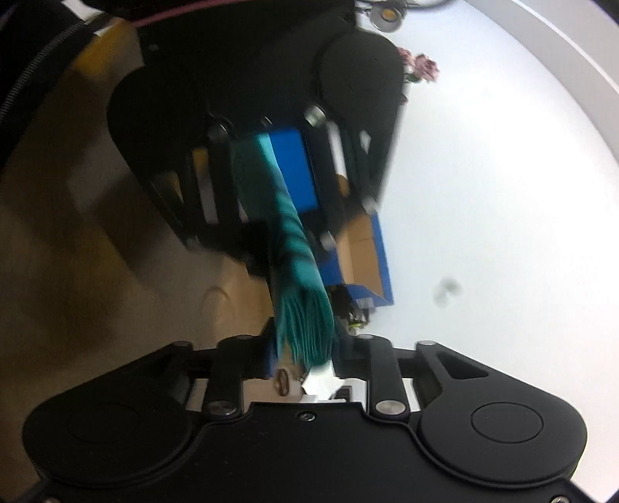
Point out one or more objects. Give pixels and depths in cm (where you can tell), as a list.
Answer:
- blue box (294, 174): 44.4 cm
- open cardboard box (362, 255): 79.9 cm
- bag (300, 271)

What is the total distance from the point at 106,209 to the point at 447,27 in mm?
1751

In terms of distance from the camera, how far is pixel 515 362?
62.3 cm

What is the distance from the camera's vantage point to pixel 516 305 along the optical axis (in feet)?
2.199

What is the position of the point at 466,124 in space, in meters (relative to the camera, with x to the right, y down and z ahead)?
(0.591, -0.476, 0.872)

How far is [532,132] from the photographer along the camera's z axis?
77.6 cm

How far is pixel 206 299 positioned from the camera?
24.2 cm

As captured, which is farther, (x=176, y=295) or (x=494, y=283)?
(x=494, y=283)

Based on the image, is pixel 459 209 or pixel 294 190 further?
pixel 459 209

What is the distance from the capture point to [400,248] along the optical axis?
826 mm

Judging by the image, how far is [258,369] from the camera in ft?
0.285

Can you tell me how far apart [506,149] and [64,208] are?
114.6 cm

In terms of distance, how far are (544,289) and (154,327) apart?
3.128 ft

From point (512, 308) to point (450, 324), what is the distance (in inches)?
8.11

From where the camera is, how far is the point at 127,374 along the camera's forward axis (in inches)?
2.49

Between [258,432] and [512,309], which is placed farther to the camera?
[512,309]

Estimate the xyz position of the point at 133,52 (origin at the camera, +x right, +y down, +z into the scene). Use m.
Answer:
(-0.168, -0.194, 0.188)

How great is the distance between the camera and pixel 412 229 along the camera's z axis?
0.831 m
